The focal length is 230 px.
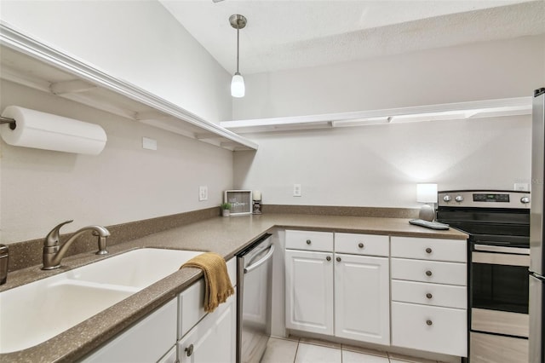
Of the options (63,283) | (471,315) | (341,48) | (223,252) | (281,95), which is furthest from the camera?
(281,95)

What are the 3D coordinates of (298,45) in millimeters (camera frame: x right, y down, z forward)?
(227, -1186, 2018)

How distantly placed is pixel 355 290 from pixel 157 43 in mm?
2168

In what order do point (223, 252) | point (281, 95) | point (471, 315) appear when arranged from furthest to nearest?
point (281, 95) → point (471, 315) → point (223, 252)

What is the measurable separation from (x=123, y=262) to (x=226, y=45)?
185 centimetres

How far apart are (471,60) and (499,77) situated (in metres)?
0.26

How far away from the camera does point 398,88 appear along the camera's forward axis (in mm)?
2168

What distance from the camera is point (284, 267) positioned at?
1.81 meters

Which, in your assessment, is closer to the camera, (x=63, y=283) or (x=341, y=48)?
(x=63, y=283)

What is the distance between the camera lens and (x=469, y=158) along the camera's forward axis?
78.8 inches

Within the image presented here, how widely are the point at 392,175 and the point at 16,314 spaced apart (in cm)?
245

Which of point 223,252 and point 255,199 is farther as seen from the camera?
point 255,199

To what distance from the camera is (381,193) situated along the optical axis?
86.2 inches

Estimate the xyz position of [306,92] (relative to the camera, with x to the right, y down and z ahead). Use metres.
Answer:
(0.35, -0.92, 2.40)

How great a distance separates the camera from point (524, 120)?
1.89 meters

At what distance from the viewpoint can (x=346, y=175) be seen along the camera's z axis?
2281 mm

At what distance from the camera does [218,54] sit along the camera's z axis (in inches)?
85.0

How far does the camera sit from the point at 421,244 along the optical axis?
1.56 meters

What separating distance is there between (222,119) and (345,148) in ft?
4.21

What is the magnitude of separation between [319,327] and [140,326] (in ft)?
4.95

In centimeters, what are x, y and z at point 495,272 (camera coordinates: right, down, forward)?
(142, 58, 148)

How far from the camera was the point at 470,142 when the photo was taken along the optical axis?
2.00m

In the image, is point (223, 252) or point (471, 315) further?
point (471, 315)
